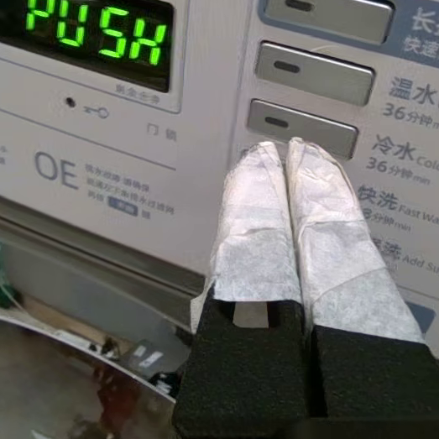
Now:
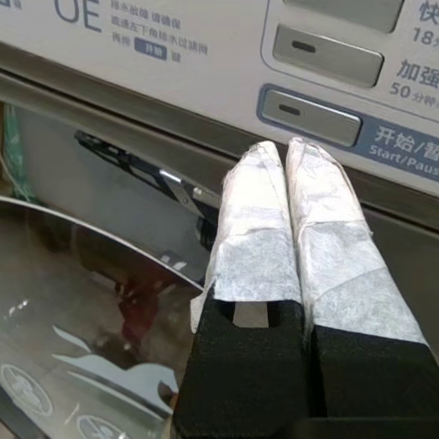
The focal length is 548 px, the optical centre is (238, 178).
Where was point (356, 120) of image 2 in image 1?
hidden
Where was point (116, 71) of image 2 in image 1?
[91, 221]
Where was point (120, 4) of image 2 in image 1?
[94, 169]
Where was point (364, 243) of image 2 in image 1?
on the gripper
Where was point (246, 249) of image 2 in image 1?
on the gripper
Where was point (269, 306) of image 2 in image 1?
on the gripper
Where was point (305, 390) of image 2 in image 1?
on the gripper
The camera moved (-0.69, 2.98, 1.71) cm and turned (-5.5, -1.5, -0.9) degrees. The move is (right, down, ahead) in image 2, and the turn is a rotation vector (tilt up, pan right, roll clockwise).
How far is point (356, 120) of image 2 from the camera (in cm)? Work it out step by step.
In image 1: hidden, so can't triangulate
Depth by eye ≈ 15.2 cm
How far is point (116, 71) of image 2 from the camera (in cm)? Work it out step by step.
In image 1: (91, 221)
Lens distortion: small
With the camera's turn undone = (91, 221) rotated by (5.5, 1.5, 0.9) degrees = (106, 166)
Shift in y = 166 - 71 = 95 px
Pixels from centre = 166 - 178 = -12 px
Depth = (focal length × move down - pixels from centre × move ahead) / shift = (548 × 2.98 - (-12) × 1.71) / 95 = (1633.04 - (-20.52)) / 95 = 1653.56 / 95 = 17.4 cm
